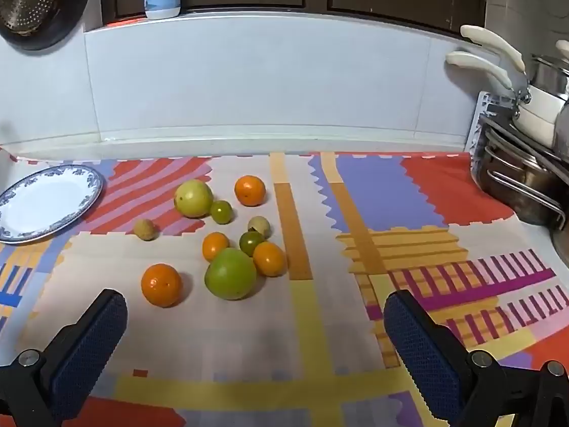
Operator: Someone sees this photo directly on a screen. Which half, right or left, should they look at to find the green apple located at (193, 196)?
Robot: Left.
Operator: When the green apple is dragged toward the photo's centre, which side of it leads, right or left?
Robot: Right.
